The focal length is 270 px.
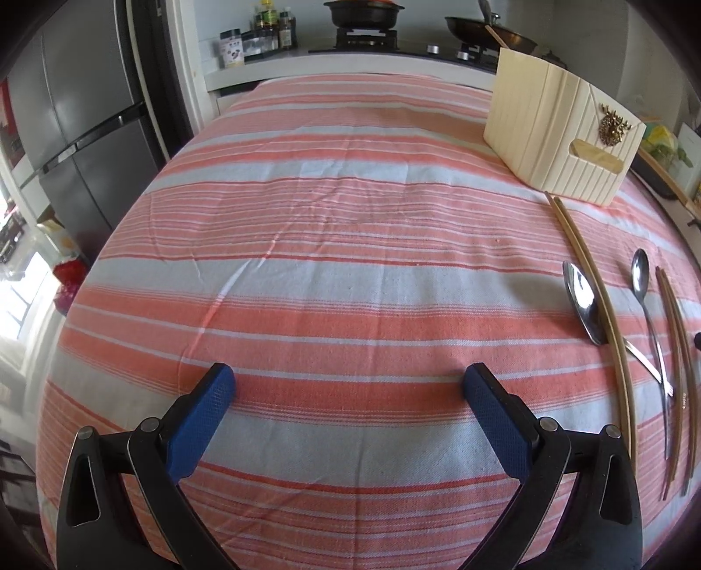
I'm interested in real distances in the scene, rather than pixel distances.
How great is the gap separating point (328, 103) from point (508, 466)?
410 millimetres

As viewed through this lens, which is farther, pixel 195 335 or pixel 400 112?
pixel 400 112

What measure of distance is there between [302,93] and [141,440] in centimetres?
48.3

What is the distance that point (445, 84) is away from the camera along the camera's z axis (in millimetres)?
447

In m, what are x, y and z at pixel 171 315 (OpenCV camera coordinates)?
(-0.095, 0.014, 0.124)

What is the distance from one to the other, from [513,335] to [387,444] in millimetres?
81

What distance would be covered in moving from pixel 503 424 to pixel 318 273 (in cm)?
10.9

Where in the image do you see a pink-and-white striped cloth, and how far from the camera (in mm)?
(329, 262), 143 mm

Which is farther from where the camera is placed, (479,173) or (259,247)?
(479,173)

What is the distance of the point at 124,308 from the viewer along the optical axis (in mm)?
125

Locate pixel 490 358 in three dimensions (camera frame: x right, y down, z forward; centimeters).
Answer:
(6.6, 3.1, 11.1)

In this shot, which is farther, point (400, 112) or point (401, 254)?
point (400, 112)

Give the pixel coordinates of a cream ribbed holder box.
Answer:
[565,131]

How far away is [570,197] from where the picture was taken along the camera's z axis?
0.647 ft

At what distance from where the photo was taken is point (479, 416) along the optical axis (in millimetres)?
87

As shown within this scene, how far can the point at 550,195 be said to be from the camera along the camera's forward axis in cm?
18.2

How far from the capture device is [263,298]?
130 mm

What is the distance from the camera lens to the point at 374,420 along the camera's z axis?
9.7cm

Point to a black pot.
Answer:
[366,13]

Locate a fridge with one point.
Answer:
(79, 131)

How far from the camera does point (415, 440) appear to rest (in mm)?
92
